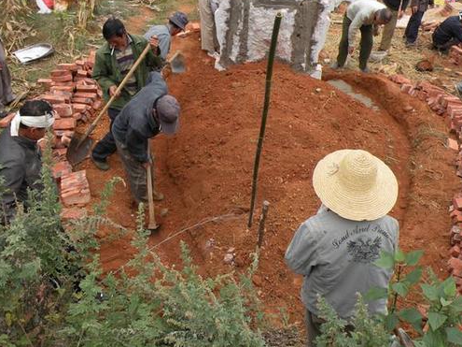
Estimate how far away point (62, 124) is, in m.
5.09
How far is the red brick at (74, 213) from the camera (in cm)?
419.5
